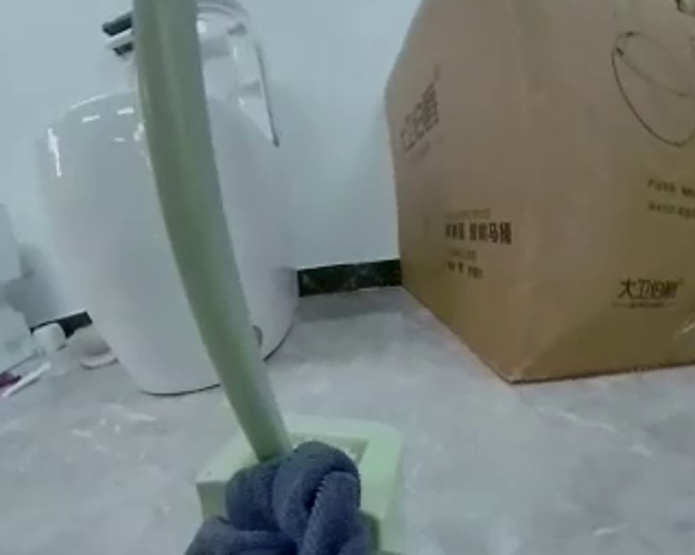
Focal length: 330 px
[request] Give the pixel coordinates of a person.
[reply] not in frame
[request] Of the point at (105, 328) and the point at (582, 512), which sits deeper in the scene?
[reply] point at (105, 328)
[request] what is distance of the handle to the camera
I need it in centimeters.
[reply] 8.6
